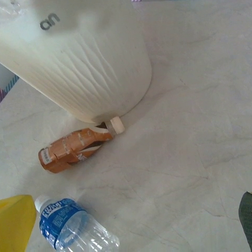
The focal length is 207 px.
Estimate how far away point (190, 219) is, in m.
0.295
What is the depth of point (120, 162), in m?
0.381
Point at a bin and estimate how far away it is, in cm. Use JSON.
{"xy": [89, 69], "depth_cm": 29.4}
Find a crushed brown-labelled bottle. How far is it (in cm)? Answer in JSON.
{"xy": [71, 149], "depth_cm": 36.8}
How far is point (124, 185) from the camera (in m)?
0.356
